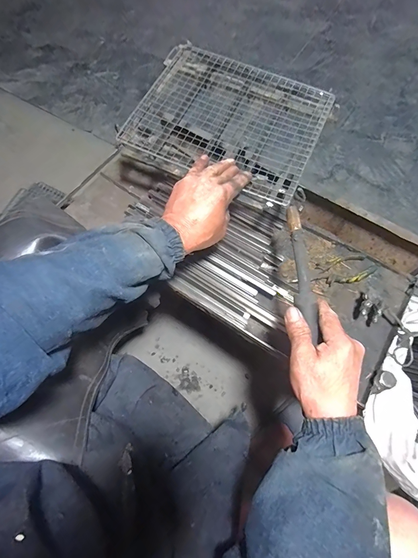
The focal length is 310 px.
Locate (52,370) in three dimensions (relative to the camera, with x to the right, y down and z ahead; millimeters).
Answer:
(-158, 92, 309)

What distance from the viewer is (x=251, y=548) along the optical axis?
0.935ft

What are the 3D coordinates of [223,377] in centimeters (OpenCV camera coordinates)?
(4.0, 27.4, 85.4)

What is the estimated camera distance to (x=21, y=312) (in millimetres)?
280

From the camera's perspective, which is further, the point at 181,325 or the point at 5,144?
the point at 5,144

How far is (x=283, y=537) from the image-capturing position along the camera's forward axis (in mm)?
272

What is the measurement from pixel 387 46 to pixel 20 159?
1727 mm

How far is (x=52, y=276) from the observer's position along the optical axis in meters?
0.300

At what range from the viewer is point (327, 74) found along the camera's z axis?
53.78 inches

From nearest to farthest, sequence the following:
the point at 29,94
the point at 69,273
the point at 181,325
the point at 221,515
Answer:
the point at 69,273 → the point at 221,515 → the point at 181,325 → the point at 29,94

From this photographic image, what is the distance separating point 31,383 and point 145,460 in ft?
0.721

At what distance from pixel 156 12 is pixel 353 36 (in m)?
0.979

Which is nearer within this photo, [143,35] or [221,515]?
[221,515]

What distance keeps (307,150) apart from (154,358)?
652 millimetres

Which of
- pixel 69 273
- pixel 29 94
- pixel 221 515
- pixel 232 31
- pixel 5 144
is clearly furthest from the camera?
pixel 232 31

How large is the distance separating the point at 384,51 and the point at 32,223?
1.775 m

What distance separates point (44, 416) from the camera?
0.413m

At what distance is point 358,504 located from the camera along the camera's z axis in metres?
0.278

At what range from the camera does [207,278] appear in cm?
51.8

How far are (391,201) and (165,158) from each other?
943 mm

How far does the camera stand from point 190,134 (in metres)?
0.491

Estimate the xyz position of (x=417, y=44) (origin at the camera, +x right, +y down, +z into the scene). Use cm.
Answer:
(99.1, -111.3, 145.7)

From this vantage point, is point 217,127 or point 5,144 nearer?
point 217,127
